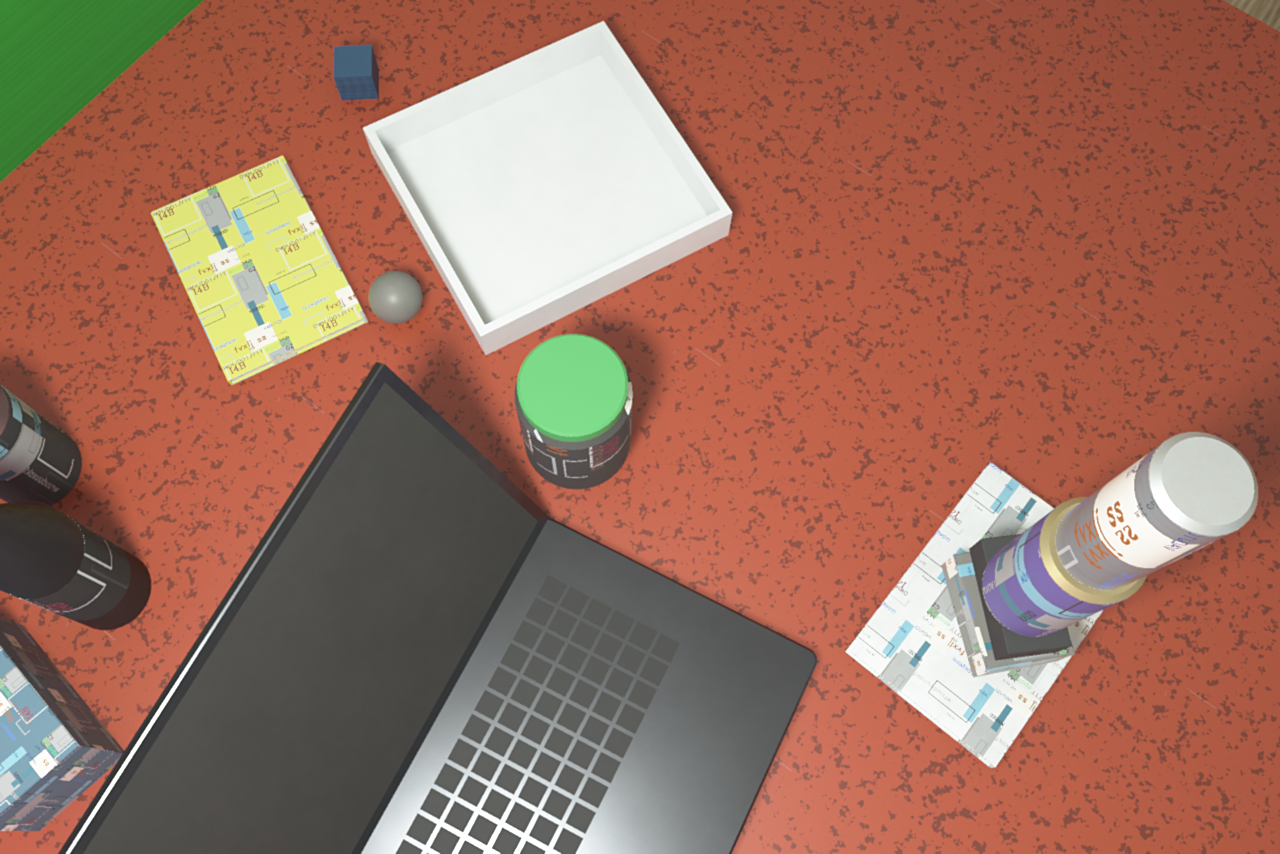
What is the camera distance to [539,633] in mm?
837

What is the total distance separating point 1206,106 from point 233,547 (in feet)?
3.022

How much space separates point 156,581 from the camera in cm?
85.7

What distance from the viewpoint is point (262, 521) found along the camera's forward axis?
0.875 metres

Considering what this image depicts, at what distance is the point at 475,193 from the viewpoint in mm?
975

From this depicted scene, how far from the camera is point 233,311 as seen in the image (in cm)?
92.5

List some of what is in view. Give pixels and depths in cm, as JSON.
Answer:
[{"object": "ball", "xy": [395, 297], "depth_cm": 89.9}, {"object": "cube", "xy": [356, 72], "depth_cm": 98.0}]

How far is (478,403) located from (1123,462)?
1.701ft

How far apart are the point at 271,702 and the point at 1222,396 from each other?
0.765m

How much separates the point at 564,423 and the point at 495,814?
27.8 cm

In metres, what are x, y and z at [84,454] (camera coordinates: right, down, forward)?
(-0.436, 0.022, 0.891)

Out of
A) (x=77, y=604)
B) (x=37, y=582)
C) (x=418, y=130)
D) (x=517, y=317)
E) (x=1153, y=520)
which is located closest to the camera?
(x=1153, y=520)

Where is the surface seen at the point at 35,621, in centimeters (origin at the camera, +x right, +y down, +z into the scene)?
(-45.1, 14.5, 84.5)

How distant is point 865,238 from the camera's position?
0.972 metres

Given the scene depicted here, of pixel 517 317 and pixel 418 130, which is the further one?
pixel 418 130

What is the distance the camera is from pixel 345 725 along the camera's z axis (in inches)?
29.44

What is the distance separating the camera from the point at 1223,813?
81.6 centimetres

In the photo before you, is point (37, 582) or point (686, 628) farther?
point (686, 628)
